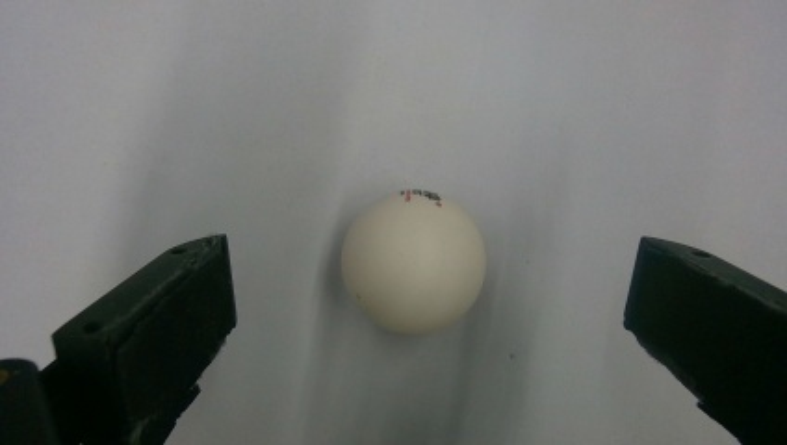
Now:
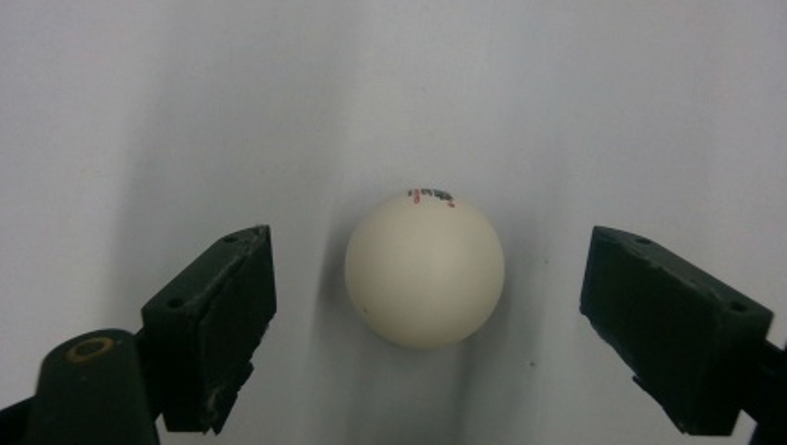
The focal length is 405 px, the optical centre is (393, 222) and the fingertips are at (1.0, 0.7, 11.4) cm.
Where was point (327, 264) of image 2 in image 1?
[327, 255]
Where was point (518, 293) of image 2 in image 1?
[501, 290]
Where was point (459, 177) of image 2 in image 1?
[454, 177]
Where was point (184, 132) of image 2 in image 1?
[192, 132]
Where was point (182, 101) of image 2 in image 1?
[190, 103]
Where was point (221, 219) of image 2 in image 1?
[225, 214]
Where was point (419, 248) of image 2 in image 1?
[407, 242]
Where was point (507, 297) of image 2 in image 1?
[490, 294]
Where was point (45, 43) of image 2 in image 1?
[58, 46]
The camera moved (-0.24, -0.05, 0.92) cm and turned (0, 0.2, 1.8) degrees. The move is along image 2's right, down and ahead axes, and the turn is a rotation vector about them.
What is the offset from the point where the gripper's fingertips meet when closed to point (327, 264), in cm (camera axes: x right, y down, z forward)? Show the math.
Match in image 1: (327, 255)
Lens distortion: small
Without the rotation = (327, 255) rotated by (0, -0.2, -1.8) degrees = (327, 257)
Parallax in y = 257 − 264 = -7 px, too small to triangulate
Depth by eye ≈ 13.0 cm
Right of the camera = (x − centre x) × depth / focal length = (327 − 393) × 13.0 / 405 = -2.1 cm
Down from the camera = (y − centre y) × depth / focal length = (264 − 222) × 13.0 / 405 = 1.3 cm
From the fingertips = (right, down, depth) − fingertips = (-2.1, 1.3, 13.0) − (1.0, 0.7, 11.4) = (-3.1, 0.6, 1.6) cm
Between the fingers? maybe
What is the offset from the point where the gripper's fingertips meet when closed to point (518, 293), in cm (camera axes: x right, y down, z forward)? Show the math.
Match in image 1: (501, 290)
Lens distortion: small
Without the rotation = (501, 290) rotated by (0, -0.2, -1.8) degrees = (502, 287)
Parallax in x = 502 − 518 = -16 px
Pixels from centre = 502 − 393 = 109 px
Depth = (focal length × move right − pixels from centre × move ahead) / parallax = (405 × (-0.24) − 109 × 0.92) / (-16) = (-97.2 − 100.28) / (-16) = -197.48 / (-16) = 12.3 cm
Right of the camera = (x − centre x) × depth / focal length = (518 − 393) × 12.3 / 405 = 3.8 cm
Down from the camera = (y − centre y) × depth / focal length = (293 − 222) × 12.3 / 405 = 2.2 cm
From the fingertips = (right, down, depth) − fingertips = (3.8, 2.2, 12.3) − (1.0, 0.7, 11.4) = (2.8, 1.5, 0.9) cm
Between the fingers? maybe
